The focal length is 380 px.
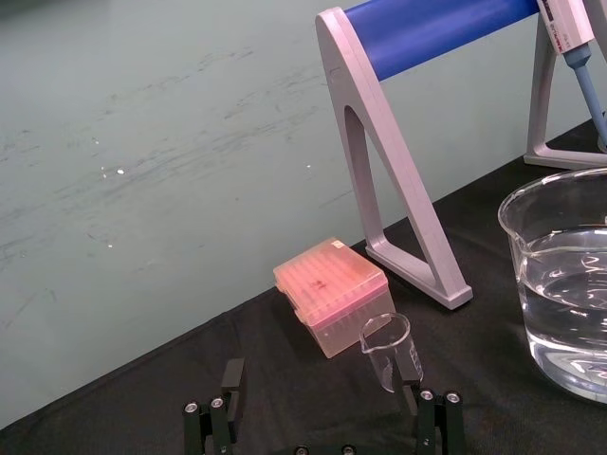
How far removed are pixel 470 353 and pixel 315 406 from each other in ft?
0.389

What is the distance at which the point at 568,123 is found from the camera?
87.5cm

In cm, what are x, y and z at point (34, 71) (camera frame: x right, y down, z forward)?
(-38.0, -21.8, 52.0)

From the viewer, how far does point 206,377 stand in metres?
0.352

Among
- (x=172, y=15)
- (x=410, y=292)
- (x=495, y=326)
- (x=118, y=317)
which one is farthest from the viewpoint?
(x=118, y=317)

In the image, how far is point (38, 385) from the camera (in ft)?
2.195

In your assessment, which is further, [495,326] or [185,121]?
[185,121]

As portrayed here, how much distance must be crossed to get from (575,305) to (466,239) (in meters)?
0.200

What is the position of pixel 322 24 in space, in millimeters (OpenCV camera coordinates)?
(12, -155, 285)

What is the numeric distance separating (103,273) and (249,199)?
27.9 centimetres

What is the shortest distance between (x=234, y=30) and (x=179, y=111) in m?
0.155

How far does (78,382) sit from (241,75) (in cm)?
62.4

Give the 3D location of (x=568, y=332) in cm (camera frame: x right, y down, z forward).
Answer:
(13.2, 5.3, 18.8)

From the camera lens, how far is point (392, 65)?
0.291 meters

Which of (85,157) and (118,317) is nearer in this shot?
(85,157)

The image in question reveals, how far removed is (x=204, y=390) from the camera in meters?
0.340

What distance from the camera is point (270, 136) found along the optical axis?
2.173ft

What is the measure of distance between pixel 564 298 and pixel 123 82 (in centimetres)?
60.5

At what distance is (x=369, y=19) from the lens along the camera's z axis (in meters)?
0.284

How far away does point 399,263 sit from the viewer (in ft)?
1.197

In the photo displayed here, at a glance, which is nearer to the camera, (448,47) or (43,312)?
(448,47)

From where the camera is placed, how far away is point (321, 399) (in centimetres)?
28.0

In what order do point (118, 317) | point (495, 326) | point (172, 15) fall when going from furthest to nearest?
point (118, 317), point (172, 15), point (495, 326)
